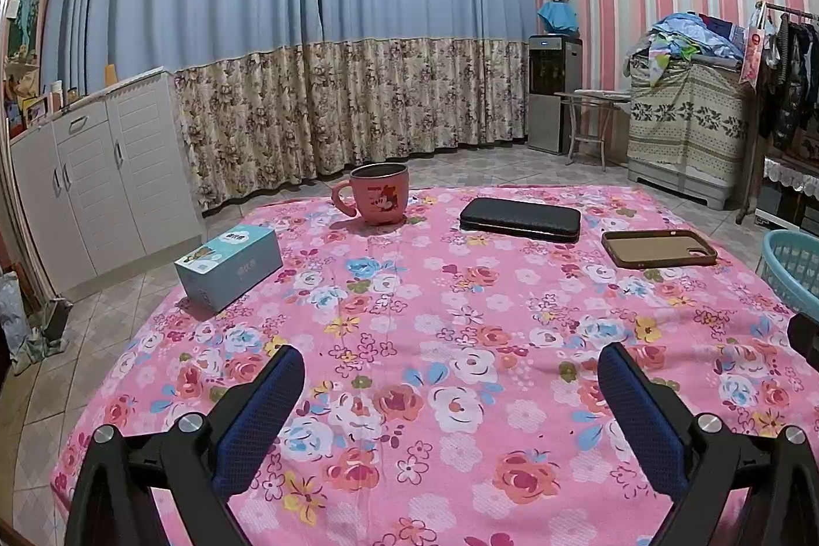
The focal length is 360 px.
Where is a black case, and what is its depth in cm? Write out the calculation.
Position in the image: (495, 215)
Edge pixels: (463, 210), (580, 227)
Apparent size = sqrt((580 - 463)^2 + (227 - 210)^2) = 118 px
True size ≈ 15.3 cm
Depth = focal length * true size / apparent size = 360 * 15.3 / 118 = 46.7 cm
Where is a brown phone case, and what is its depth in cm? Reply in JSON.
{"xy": [644, 249], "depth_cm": 39.2}
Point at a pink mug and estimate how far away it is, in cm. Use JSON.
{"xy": [379, 186], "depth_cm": 44.8}
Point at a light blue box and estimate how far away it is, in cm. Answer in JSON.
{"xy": [217, 273], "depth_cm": 30.2}
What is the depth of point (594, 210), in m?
0.494
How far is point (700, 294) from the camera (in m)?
0.293
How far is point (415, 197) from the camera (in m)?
0.568
